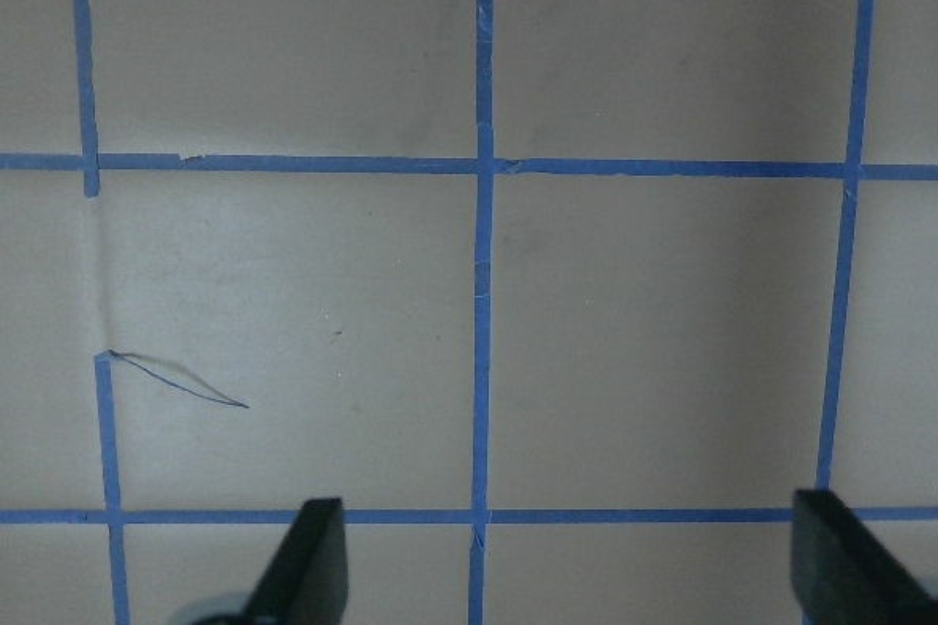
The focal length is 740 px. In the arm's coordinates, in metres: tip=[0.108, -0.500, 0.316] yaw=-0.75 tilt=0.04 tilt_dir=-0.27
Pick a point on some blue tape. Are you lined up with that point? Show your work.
Blue tape: pixel (89, 178)
Spot straight below the gripper: (511, 289)
Gap right in the image ~ -0.260 m
Gap up in the image ~ 0.079 m
Image right, in the arm's axes = (cos(yaw), sin(yaw)) = (cos(-0.75), sin(-0.75)) = (0.732, -0.682)
Image up, in the arm's axes = (-sin(yaw), cos(yaw)) = (0.682, 0.732)
Move = gap right * image right + gap up * image up = -0.260 * (0.732, -0.682) + 0.079 * (0.682, 0.732) = (-0.136, 0.235) m
Target = tip + move = (0.108, -0.500) + (-0.136, 0.235) = (-0.028, -0.265) m
Distance to move = sqrt((-0.136)**2 + 0.235**2) = 0.272 m
Lined up (within 0.02 m)? 0.272 >= 0.02, so no
